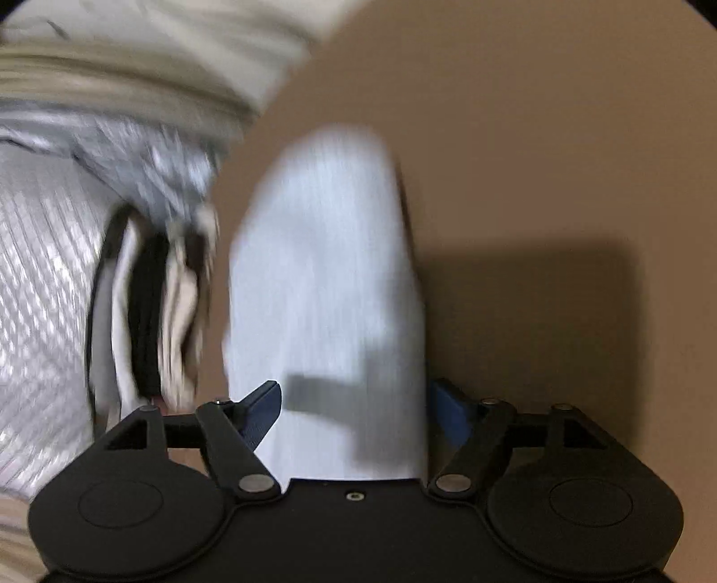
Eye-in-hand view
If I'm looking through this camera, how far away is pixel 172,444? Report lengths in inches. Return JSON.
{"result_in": 3.1}
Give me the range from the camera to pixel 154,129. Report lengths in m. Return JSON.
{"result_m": 0.844}
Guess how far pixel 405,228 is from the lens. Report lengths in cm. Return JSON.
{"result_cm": 17.4}
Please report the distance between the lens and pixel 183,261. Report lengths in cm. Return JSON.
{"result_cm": 51.3}
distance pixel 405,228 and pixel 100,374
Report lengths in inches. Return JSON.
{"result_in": 21.6}
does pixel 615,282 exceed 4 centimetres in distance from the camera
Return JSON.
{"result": true}
